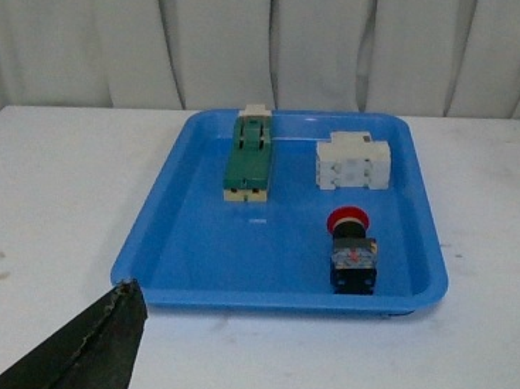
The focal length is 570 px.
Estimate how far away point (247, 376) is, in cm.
40.0
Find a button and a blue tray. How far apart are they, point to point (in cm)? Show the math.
Button: pixel (352, 245), depth ~ 46.5 cm
Blue tray: pixel (187, 262), depth ~ 49.9 cm
Offset across the image ~ 14.4 cm
Depth offset = 49.9 - 46.5 = 3.4 cm
Total distance = sqrt(offset across the image**2 + depth offset**2) = sqrt(14.4**2 + 3.4**2) = 14.8 cm
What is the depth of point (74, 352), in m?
0.078
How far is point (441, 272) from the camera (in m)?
0.448
